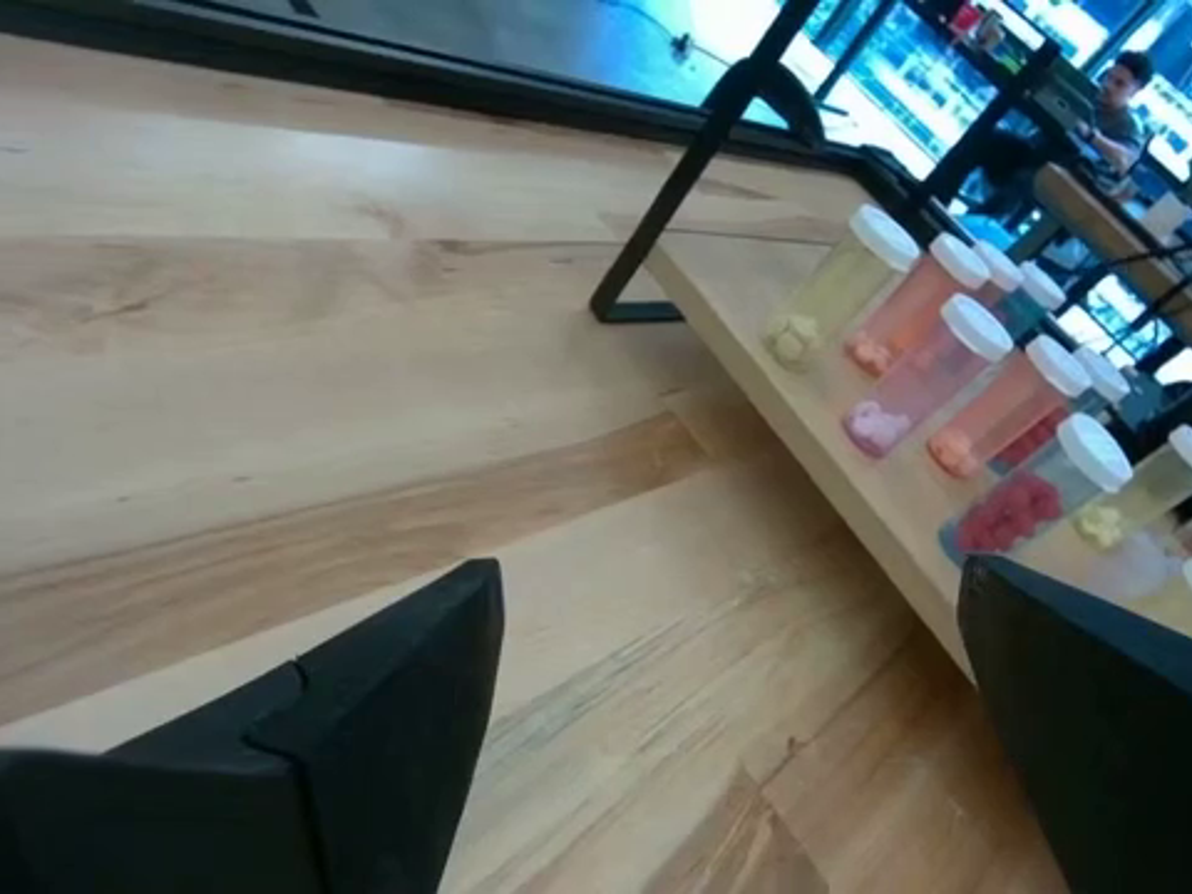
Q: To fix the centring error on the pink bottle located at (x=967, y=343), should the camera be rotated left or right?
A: Right.
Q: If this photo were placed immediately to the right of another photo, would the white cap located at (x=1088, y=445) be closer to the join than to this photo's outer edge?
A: No.
